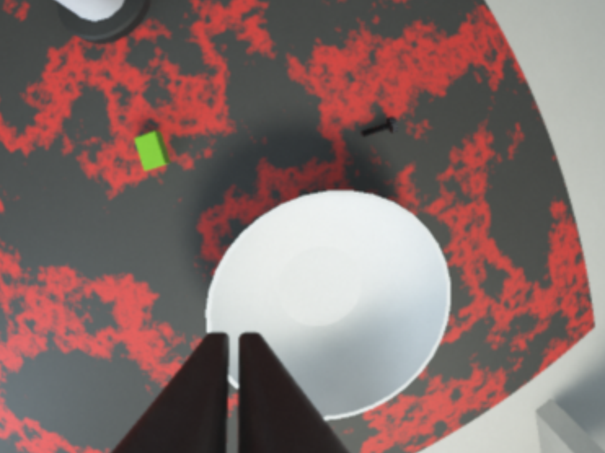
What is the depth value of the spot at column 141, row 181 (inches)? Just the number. 13.3
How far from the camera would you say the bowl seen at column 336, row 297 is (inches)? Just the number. 14.8
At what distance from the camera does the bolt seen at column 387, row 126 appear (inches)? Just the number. 13.6
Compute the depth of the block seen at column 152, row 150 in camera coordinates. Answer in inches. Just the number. 12.2
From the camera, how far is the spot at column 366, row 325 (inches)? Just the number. 14.8
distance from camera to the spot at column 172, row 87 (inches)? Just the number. 12.8
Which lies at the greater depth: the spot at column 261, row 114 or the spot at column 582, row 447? spot at column 582, row 447
